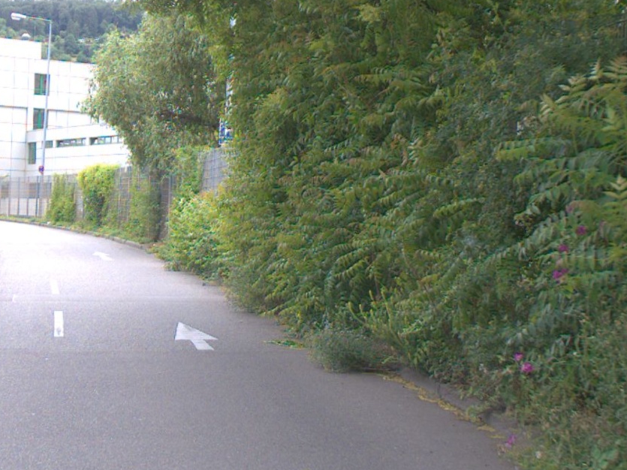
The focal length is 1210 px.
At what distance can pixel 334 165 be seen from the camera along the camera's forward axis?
1147 centimetres

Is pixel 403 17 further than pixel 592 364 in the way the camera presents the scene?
Yes

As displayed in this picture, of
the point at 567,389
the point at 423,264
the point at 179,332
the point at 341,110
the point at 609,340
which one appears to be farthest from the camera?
the point at 179,332

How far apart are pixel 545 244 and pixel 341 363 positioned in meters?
4.21

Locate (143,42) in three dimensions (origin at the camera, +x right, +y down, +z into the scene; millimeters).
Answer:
(-5208, -5631, 36749)

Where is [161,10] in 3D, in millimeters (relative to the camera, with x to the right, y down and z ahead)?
(-2053, -2907, 16266)

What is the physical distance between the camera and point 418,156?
9.68 meters

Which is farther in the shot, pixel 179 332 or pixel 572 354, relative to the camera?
pixel 179 332

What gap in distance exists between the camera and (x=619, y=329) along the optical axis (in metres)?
6.80

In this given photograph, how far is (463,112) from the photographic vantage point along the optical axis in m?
9.38

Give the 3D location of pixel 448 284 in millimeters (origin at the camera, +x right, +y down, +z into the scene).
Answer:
(945, 328, 8774)

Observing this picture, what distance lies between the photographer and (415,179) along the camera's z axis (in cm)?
987

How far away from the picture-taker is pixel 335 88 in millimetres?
12491

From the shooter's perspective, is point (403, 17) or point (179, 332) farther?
point (179, 332)

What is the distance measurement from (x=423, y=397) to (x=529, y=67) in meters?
3.39

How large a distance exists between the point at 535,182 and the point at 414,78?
124 inches

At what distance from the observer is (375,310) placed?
39.6ft

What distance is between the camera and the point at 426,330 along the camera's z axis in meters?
9.69

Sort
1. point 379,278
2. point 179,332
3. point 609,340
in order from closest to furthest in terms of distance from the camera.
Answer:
point 609,340 < point 379,278 < point 179,332

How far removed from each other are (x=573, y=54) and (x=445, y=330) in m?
2.80

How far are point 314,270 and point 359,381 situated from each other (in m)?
2.26

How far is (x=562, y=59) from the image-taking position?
7.53 metres

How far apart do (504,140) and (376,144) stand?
3658 mm
